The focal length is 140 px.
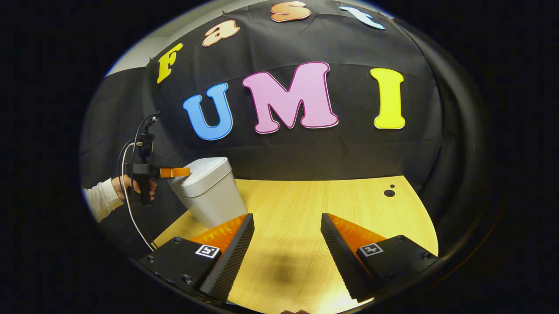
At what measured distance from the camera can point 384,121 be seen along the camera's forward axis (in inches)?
17.11

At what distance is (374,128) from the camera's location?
47.0cm

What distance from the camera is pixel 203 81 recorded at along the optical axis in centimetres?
51.3

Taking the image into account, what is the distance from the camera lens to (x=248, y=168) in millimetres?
754

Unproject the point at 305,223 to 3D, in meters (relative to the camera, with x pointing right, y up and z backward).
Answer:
(0.095, -0.273, -0.482)

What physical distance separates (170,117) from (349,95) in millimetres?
989

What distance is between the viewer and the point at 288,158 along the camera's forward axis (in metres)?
0.658

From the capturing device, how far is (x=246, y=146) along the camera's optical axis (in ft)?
2.195

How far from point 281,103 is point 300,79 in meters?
0.134

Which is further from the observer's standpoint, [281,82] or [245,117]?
[245,117]

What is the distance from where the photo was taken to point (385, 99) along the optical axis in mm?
387

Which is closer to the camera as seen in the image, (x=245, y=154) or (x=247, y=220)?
(x=247, y=220)

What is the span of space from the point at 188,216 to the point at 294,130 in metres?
0.755

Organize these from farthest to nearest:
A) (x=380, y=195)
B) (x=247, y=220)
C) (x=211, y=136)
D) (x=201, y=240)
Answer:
(x=211, y=136) → (x=380, y=195) → (x=247, y=220) → (x=201, y=240)

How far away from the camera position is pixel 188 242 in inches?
2.59

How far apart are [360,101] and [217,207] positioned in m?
0.683

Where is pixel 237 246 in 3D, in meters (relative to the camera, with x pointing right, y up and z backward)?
(-0.033, -0.075, -0.085)

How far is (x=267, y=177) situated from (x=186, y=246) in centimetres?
71.3

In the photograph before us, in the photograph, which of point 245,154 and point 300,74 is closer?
point 300,74

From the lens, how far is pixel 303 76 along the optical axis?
0.430 meters

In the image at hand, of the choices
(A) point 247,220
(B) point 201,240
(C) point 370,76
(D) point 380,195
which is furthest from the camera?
(D) point 380,195

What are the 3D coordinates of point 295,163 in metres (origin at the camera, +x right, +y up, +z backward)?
(0.070, -0.014, -0.666)

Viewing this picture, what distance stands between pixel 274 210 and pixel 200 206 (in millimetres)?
320
